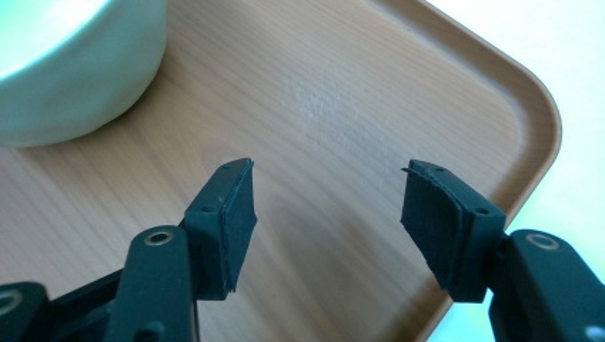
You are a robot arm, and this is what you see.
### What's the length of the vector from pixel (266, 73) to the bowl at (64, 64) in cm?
8.2 centimeters

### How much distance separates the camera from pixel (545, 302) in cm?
5.2 centimeters

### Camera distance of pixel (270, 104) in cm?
14.5 centimeters

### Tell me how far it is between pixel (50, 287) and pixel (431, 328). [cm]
14.7 centimeters

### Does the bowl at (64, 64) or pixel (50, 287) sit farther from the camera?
Pixel (50, 287)

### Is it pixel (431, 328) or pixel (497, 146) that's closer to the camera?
Pixel (431, 328)

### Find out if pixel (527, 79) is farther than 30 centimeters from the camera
No

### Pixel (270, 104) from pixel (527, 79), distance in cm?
11.6 centimeters

